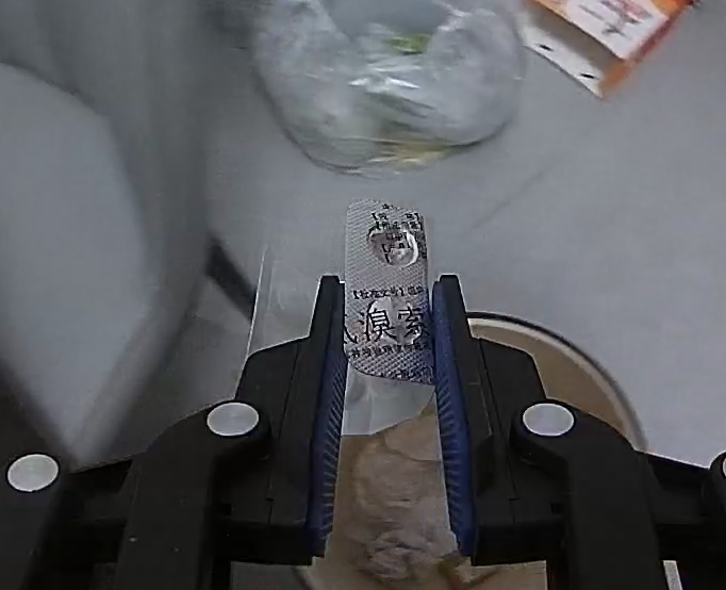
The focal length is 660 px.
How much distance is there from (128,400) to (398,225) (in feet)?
1.16

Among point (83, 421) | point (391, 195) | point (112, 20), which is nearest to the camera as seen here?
point (112, 20)

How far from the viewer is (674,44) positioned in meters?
1.07

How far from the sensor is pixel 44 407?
1.296 ft

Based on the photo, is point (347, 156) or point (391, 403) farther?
point (347, 156)

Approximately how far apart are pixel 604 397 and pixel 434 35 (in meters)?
0.54

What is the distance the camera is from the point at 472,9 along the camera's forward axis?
745 mm

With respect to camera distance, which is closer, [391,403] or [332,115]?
[391,403]

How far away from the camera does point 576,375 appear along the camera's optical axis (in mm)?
439

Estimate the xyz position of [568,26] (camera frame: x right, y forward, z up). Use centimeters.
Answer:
(34.2, 97.2, 43.1)

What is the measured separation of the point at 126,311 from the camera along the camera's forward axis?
1.389 ft

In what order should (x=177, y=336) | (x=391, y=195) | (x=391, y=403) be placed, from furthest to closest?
(x=391, y=195) > (x=177, y=336) > (x=391, y=403)

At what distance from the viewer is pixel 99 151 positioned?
46.9 cm

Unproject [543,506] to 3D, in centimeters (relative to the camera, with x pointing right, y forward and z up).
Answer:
(2.1, 7.3, -2.6)

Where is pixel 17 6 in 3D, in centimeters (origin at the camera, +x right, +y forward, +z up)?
(-28.9, 44.5, 21.8)

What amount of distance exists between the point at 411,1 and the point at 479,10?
4.63 inches

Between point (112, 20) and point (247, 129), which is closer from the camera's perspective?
point (112, 20)

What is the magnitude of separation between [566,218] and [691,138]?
0.30 metres

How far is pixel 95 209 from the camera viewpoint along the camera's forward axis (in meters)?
0.45

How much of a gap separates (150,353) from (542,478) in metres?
0.40

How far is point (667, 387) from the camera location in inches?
33.21

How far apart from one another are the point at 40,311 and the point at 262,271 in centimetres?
49.6

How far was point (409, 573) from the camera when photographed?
58.7 cm
